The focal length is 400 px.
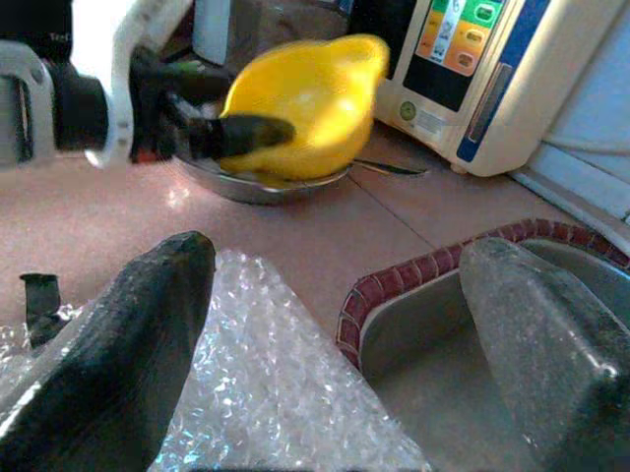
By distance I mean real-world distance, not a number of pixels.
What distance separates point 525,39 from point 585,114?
6.76 inches

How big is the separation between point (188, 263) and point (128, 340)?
0.083ft

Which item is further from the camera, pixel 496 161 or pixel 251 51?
pixel 251 51

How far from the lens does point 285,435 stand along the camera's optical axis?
0.133m

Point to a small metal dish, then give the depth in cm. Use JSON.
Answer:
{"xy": [257, 184], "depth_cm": 27.5}

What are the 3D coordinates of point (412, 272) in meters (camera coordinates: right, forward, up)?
(0.070, 0.277, -0.030)

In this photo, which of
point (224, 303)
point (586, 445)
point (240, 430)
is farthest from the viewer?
point (224, 303)

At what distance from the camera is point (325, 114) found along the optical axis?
0.311 meters

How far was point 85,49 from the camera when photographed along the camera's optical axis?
0.215 metres

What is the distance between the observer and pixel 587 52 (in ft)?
1.131

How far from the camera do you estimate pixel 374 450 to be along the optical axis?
13.1 centimetres

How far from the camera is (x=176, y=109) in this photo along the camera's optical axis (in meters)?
0.236

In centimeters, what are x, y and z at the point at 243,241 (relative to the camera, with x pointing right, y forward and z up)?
(-4.5, 25.9, -0.7)

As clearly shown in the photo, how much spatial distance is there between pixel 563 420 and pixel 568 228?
1.236ft

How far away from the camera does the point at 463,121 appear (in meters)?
0.363

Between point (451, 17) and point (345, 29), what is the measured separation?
123mm

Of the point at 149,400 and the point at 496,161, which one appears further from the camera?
the point at 496,161

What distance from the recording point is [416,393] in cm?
36.4
